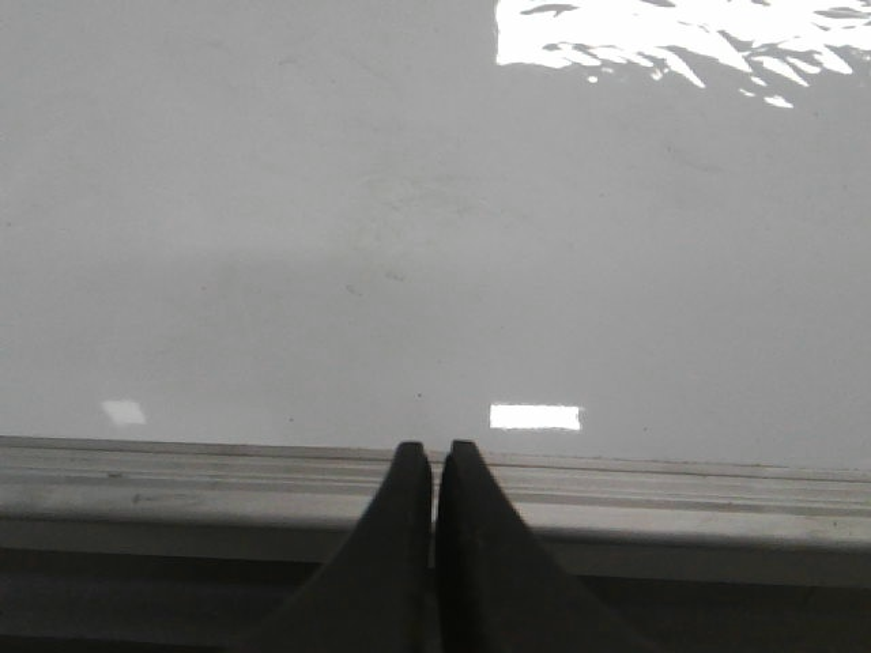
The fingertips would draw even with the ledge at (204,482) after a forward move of 4.3cm.
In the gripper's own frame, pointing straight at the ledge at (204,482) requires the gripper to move down.
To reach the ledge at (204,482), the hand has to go left.
